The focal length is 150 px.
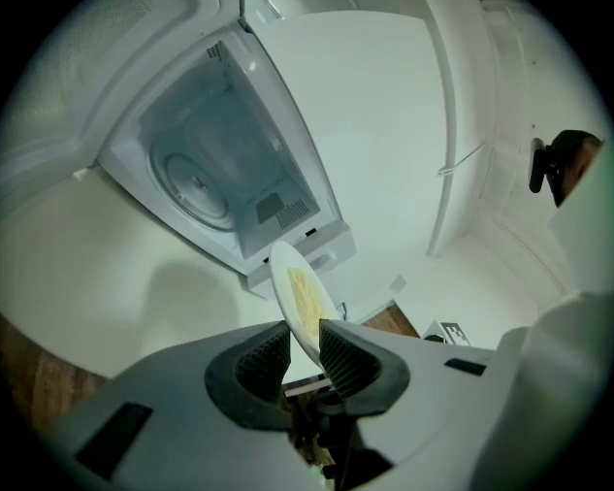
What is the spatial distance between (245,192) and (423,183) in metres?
1.16

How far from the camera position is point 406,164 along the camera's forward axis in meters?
0.73

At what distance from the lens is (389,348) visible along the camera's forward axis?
0.199 feet

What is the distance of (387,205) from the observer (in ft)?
2.90

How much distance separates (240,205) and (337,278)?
0.99 metres

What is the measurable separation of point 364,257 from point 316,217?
1007 millimetres

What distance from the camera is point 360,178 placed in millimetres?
698

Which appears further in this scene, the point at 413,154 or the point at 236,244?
the point at 413,154

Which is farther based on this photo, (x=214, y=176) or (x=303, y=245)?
(x=214, y=176)

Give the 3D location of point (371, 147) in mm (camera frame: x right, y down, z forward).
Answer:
(307, -476, 605)

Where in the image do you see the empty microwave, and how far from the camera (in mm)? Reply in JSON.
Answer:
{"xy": [219, 161], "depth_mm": 347}

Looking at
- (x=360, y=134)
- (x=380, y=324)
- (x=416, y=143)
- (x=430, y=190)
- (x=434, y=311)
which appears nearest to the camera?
(x=360, y=134)

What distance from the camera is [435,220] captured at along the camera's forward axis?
125.2 centimetres

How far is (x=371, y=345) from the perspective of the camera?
6.6cm

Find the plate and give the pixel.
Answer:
(302, 304)

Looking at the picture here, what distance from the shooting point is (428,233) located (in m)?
1.35

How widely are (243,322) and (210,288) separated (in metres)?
0.09

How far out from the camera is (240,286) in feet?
1.00

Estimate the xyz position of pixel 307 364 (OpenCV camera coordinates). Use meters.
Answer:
(0.001, 0.331, 0.342)
